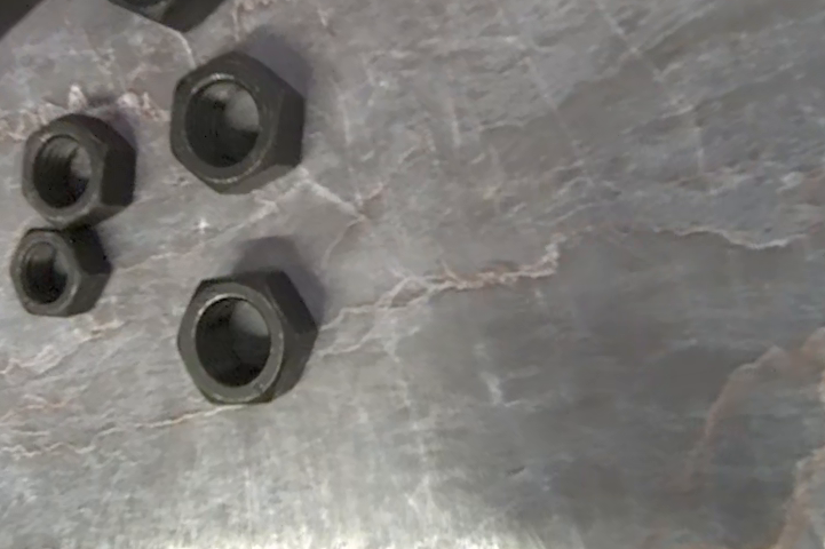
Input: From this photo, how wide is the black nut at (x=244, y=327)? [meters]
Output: About 0.03 m
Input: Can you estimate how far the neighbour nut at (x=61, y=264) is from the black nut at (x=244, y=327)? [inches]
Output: About 2 in
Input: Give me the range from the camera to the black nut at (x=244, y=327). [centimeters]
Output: About 16 cm
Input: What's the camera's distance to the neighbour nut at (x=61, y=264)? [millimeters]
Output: About 173 mm
